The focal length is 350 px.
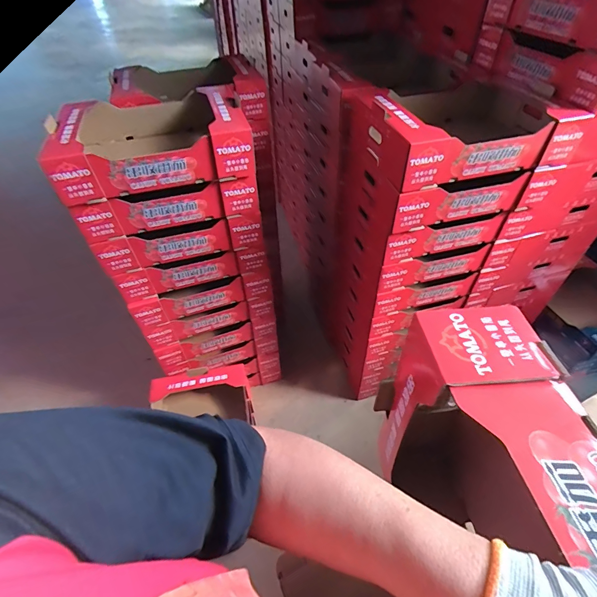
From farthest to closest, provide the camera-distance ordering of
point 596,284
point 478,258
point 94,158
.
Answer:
point 596,284 > point 478,258 > point 94,158

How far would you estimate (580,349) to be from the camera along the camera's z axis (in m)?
1.245

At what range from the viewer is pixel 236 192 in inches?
31.73

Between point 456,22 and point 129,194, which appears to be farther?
point 456,22

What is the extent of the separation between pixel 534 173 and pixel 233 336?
928 millimetres

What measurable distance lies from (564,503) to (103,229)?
85.6cm

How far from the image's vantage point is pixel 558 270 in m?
1.124

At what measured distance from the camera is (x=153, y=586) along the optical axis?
0.570ft

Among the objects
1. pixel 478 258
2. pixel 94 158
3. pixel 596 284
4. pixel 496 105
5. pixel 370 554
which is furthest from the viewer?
pixel 596 284

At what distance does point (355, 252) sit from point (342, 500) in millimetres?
907

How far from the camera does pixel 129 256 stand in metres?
0.847

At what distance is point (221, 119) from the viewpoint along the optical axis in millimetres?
747

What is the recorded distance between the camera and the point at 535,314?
4.222 feet

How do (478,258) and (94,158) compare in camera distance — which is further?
(478,258)

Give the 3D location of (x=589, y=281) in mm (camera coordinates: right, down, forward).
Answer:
(1130, -65, 1372)

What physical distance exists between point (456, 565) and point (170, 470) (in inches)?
6.41

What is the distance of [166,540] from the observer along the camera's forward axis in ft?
0.643

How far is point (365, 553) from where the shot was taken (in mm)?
205

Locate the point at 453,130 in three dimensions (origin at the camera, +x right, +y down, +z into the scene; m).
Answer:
(0.425, -0.459, 0.968)

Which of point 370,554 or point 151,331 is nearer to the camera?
point 370,554

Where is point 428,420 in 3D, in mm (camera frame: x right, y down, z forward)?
(187, 175, 508)

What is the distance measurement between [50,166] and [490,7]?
1068 mm

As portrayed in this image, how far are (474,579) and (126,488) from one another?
182 mm
